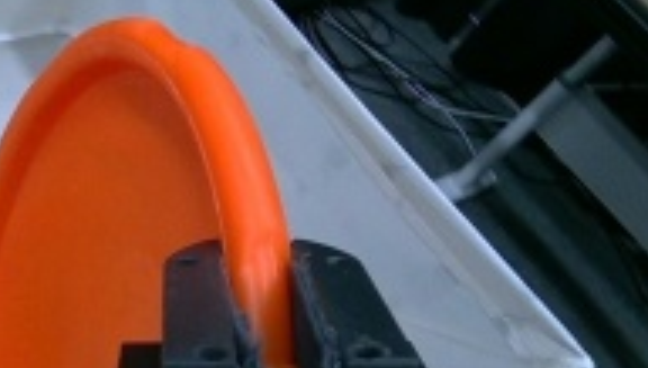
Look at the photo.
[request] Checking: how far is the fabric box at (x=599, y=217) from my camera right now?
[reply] no fabric box in view
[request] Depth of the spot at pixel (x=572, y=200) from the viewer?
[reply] roughly 225.9 cm
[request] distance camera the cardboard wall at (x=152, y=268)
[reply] not visible
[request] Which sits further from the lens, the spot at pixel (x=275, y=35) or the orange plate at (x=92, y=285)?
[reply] the spot at pixel (x=275, y=35)
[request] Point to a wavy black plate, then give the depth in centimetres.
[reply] no wavy black plate in view
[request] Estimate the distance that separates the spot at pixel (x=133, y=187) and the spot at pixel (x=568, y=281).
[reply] roughly 197.7 cm
